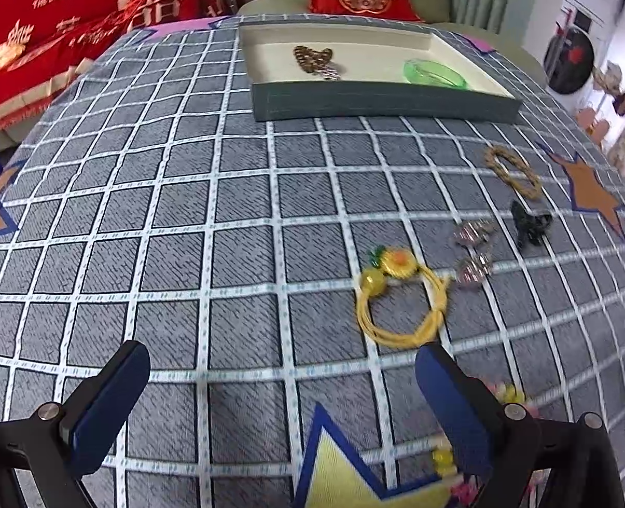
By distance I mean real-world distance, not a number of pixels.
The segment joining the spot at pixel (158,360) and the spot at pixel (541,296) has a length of 218 mm.
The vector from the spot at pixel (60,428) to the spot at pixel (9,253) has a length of 179 mm.
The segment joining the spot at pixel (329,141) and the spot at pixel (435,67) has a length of 218 mm.
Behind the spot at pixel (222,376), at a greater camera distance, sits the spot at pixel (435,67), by 189 mm.
